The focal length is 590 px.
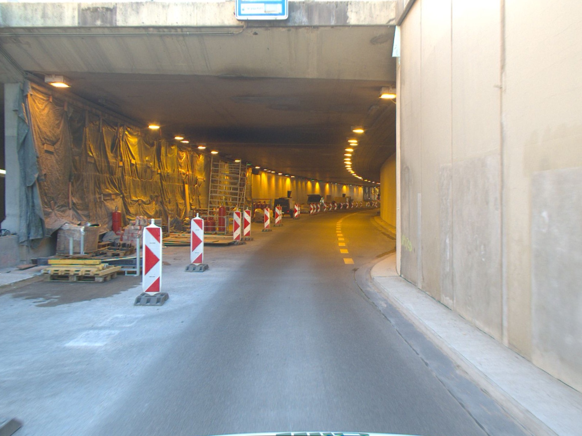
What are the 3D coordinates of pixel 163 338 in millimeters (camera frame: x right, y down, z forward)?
(-1508, 1352, 6935)

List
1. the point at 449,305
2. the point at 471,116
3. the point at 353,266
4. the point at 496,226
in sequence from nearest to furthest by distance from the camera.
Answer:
the point at 496,226, the point at 471,116, the point at 449,305, the point at 353,266

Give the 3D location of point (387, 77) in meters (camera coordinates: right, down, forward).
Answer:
(2.34, -3.26, 14.23)

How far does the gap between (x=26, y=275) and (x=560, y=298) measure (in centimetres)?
1073

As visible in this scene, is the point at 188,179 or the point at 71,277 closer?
the point at 71,277

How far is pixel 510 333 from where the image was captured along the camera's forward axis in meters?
6.28

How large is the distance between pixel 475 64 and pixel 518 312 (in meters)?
2.95

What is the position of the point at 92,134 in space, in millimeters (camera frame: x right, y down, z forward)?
(-6419, -2570, 19005)

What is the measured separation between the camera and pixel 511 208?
20.3 feet

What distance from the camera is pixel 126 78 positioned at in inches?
581

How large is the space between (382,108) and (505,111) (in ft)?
41.6

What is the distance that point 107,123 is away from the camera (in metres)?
20.2

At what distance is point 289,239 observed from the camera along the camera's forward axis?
79.7ft

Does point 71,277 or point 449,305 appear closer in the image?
point 449,305

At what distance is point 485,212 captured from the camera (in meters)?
7.05

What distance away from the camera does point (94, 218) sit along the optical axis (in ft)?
61.4

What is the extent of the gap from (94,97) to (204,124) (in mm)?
6613

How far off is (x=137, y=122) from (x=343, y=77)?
11450 mm

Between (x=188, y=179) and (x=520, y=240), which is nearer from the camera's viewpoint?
(x=520, y=240)

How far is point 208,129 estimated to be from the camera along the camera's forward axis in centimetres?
2544

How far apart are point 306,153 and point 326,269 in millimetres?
24003

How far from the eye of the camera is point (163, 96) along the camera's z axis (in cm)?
1715

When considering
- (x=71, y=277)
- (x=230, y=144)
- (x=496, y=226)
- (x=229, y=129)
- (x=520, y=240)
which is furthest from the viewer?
(x=230, y=144)
